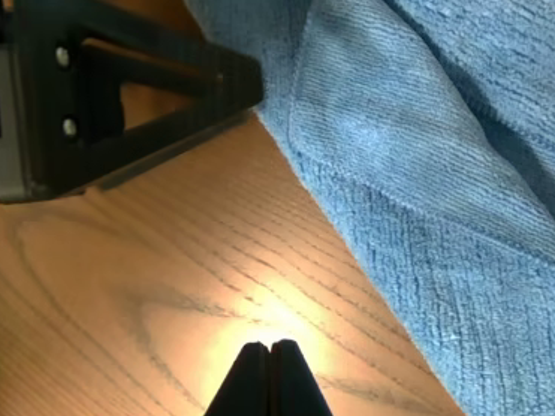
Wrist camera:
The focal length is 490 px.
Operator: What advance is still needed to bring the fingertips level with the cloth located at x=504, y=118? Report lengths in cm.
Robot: 12.6 cm.
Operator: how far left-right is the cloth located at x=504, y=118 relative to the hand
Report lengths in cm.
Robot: 9.8 cm right.
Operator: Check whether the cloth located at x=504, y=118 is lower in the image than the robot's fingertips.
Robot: No.
